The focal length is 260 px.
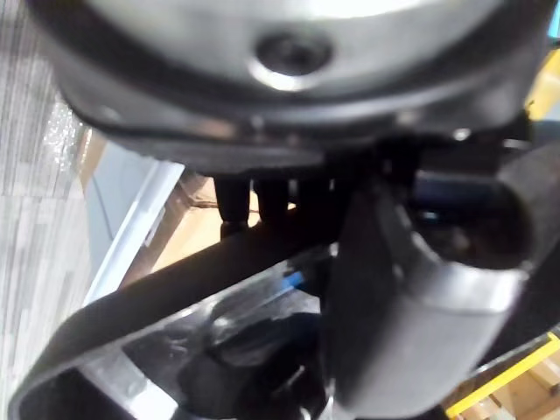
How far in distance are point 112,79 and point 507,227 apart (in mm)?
72

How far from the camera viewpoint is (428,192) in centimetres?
4.6

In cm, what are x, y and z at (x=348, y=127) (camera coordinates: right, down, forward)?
(1.0, -1.7, 4.6)

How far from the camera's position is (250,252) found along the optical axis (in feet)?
0.295

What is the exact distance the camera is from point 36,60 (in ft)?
1.865

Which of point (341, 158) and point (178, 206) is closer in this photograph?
point (341, 158)

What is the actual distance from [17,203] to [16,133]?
0.238 m

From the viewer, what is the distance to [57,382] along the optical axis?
11.2 cm

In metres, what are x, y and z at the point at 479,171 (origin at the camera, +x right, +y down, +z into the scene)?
(0.032, -0.009, 0.045)

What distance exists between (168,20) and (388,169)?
44 millimetres

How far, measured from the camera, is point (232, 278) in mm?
85

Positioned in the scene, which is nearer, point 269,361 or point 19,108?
point 269,361

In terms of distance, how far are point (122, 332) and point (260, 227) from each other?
5.5cm

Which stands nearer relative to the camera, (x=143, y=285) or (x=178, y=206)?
(x=143, y=285)

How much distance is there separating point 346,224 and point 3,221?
113.7 centimetres

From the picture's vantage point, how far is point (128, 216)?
0.358m

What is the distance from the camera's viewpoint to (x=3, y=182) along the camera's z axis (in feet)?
2.287

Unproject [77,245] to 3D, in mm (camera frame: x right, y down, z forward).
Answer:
(-830, 84, 1003)

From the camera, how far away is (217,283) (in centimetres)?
8.5

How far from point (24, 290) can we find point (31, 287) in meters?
0.023

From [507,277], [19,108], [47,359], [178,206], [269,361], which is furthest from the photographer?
[19,108]

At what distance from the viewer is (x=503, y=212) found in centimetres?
4.5

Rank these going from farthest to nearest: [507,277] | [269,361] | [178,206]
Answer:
1. [178,206]
2. [269,361]
3. [507,277]
